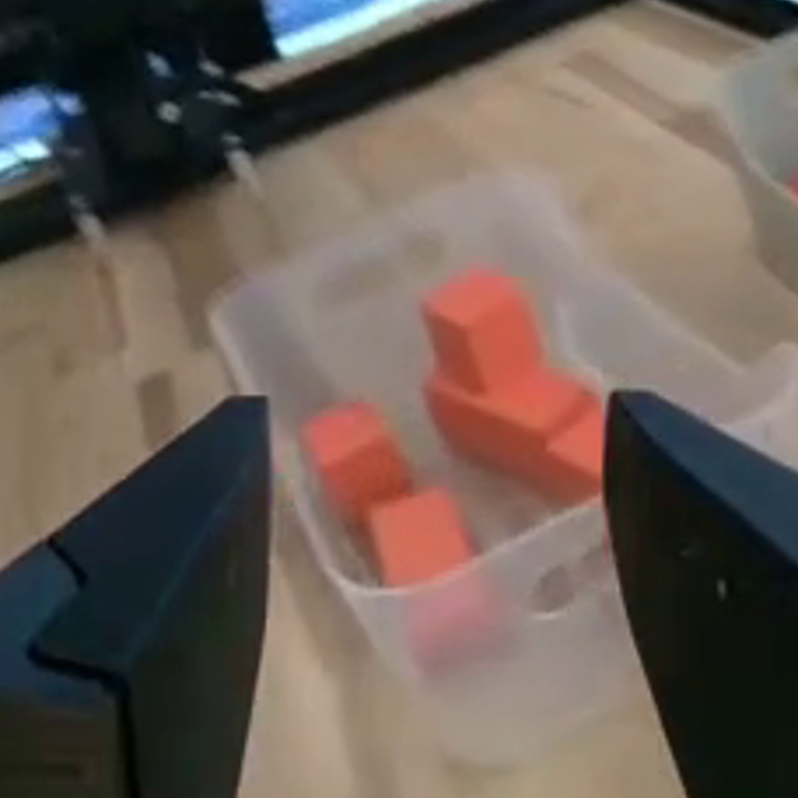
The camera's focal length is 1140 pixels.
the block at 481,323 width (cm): 3.7
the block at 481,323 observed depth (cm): 39.3
